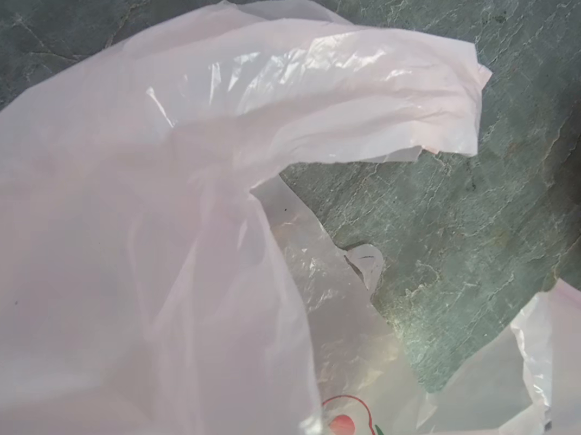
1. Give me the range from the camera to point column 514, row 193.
Maybe 0.340 meters.
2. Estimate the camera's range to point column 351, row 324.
Close to 0.296 meters.
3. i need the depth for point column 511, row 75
Somewhere near 0.343 meters.
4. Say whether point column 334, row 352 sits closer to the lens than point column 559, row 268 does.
yes
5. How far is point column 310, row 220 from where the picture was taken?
0.292 meters.
